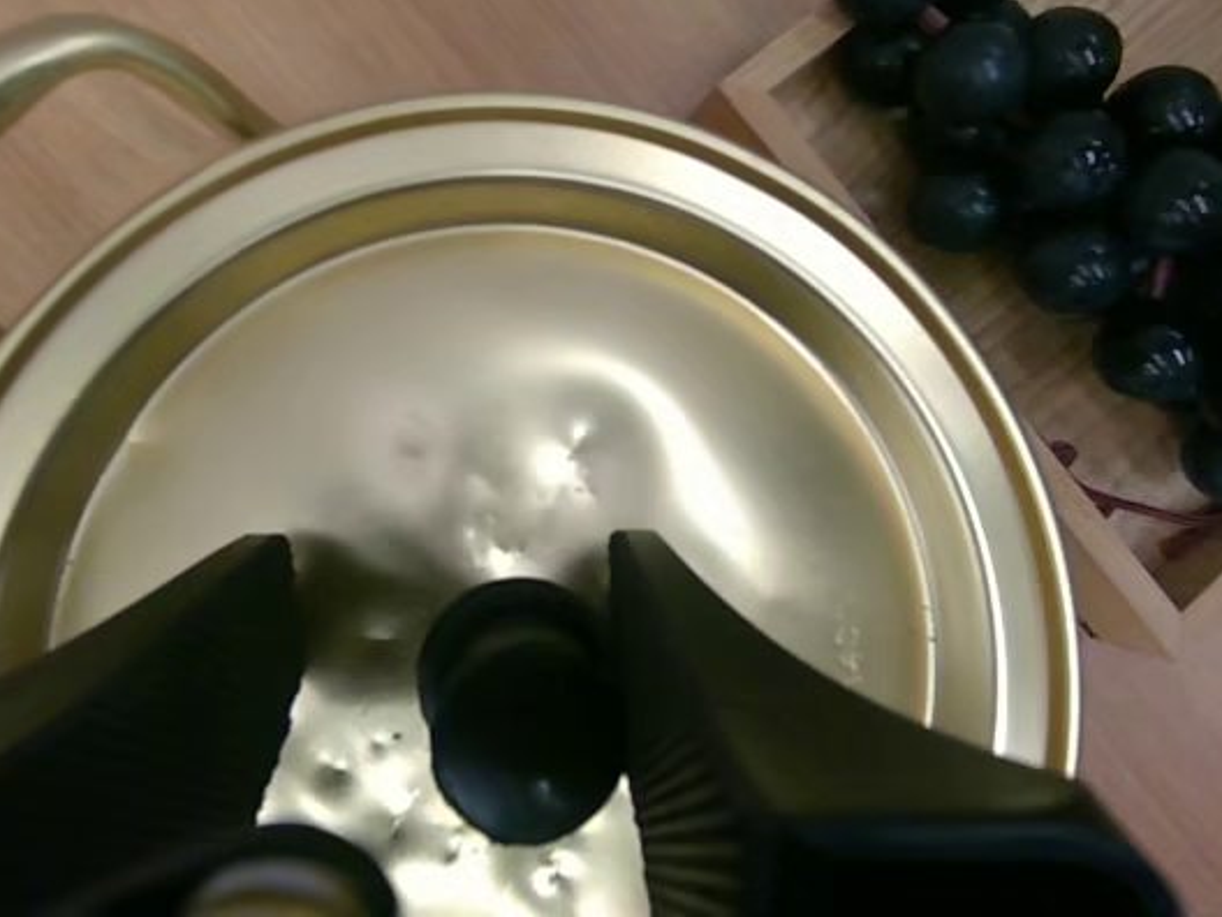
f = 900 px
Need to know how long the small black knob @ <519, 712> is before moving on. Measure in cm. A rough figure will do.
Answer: ~3 cm
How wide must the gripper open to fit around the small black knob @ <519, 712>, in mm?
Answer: ~23 mm
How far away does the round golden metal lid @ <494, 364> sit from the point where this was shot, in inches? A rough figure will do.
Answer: ~5 in
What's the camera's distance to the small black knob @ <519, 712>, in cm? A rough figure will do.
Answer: ~11 cm
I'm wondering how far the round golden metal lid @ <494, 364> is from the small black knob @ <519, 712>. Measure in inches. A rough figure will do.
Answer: ~2 in
